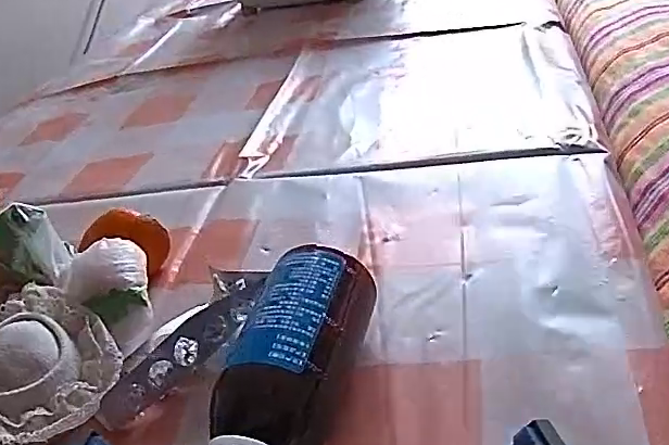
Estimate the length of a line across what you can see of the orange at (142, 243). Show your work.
Real size ≈ 4.3 cm
Edge pixels: (92, 223), (169, 255)
Size in the image = √((169 - 92)² + (255 - 223)²) = 83 px
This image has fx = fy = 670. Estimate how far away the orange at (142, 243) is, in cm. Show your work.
Distance from the camera = focal length · real size / size in the image = 670 · 4.3 / 83 = 34.7 cm
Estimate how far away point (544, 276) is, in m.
0.27
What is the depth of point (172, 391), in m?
0.26
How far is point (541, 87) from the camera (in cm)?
43.2
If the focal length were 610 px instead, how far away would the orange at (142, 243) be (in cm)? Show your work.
Distance from the camera = focal length · real size / size in the image = 610 · 4.3 / 83 = 31.6 cm
